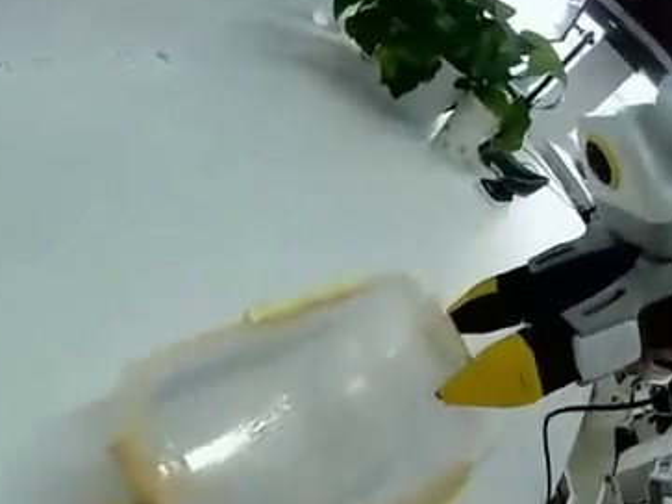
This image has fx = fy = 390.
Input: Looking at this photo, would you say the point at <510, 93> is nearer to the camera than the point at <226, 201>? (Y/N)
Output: N
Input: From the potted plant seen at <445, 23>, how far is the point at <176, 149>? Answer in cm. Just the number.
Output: 40.7
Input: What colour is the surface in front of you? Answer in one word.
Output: White
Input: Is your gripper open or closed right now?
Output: Slightly open
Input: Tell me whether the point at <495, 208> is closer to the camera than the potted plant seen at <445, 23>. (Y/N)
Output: N
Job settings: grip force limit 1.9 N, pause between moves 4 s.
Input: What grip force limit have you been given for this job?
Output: My grip force limit for this job is 1.9 N.
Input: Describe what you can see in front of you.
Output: A translucent, shiny object with yellowish edges, like a container or tray, lies on a smooth white surface near my yellow-and-black gripper fingers. A leafy green plant in a light-coloured pot stands near the top of the view. There is some blurry equipment and a black cable at the right.
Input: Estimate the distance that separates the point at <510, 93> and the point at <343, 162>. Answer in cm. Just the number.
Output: 33.4
